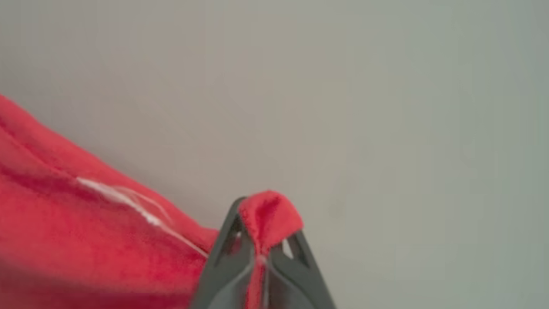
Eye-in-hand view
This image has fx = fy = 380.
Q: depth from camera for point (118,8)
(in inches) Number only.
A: 9.3
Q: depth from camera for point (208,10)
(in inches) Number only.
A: 8.8
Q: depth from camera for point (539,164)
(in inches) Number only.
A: 9.7
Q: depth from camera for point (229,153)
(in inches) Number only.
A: 10.2
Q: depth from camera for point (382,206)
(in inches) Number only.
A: 9.4
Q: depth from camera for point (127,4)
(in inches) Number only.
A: 9.2
